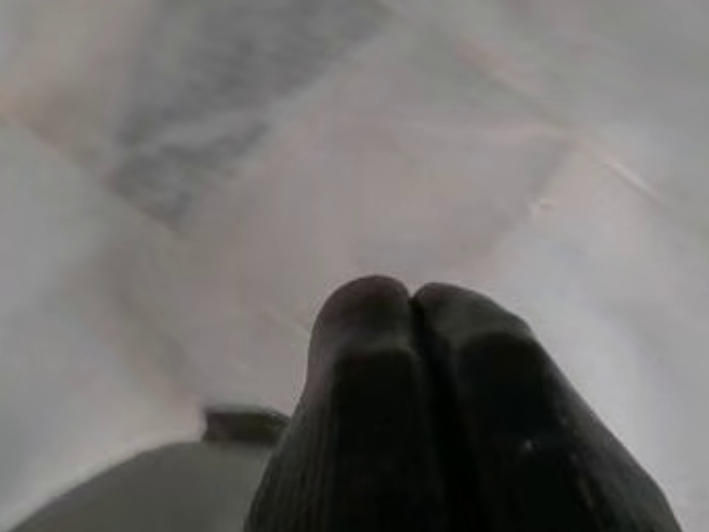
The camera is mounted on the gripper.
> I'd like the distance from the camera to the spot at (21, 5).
27in
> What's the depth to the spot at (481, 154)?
26in
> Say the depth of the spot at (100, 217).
27in
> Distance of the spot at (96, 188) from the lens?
27in
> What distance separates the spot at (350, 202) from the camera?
26in
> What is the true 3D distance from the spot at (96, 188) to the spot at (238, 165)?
5in
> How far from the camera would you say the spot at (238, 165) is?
26in
